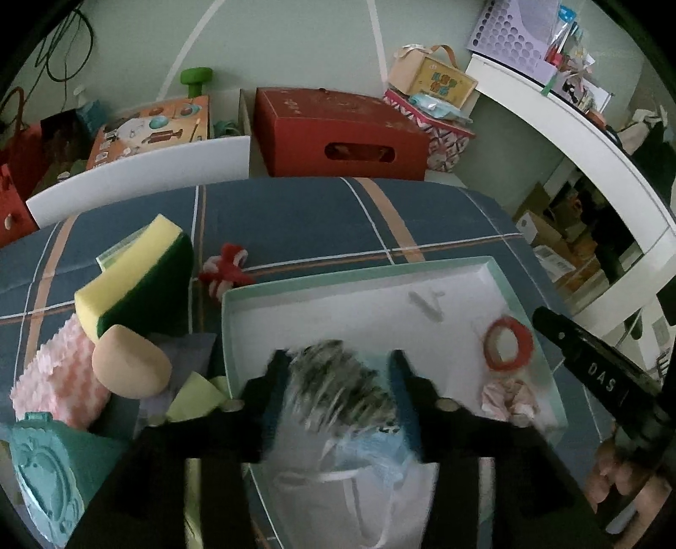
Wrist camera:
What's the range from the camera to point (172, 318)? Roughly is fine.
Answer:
I'd estimate 7 inches.
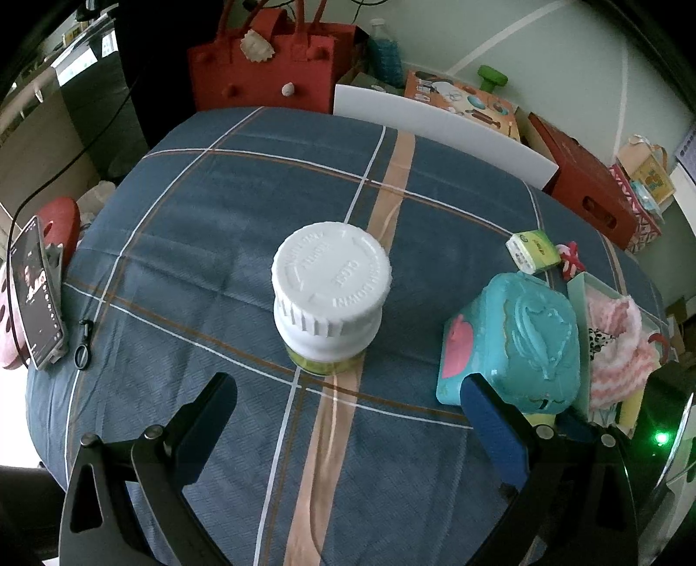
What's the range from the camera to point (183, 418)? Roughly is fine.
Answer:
I'd estimate 3 inches.
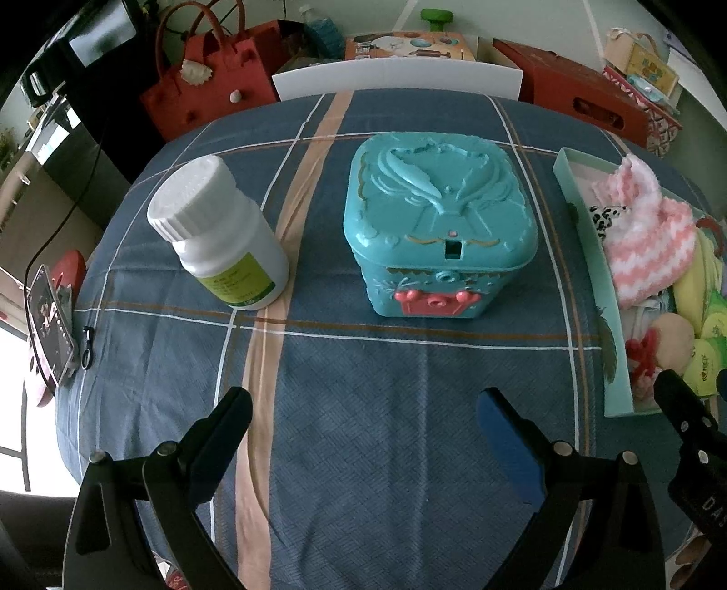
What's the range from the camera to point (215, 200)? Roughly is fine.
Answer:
I'd estimate 4 inches.
